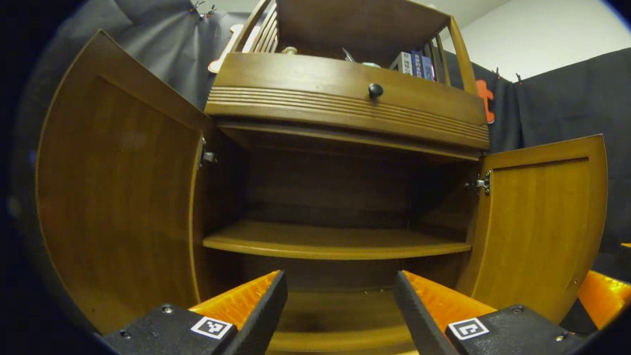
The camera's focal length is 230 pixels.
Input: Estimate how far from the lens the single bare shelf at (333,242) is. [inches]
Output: about 17.1 inches
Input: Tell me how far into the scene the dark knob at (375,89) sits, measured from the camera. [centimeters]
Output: about 32.9 centimeters
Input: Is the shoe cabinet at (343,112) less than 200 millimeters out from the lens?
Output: no
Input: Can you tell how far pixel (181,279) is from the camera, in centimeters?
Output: about 25.6 centimeters
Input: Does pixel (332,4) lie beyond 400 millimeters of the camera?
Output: yes
